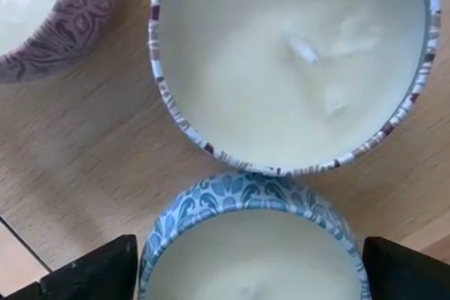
Q: how far are the fingertips from the larger white tin seen at (293, 69)? 5.4 cm
Side offset from my fingertips to the small blue-patterned candle tin seen at (248, 286)? left by 0.2 cm
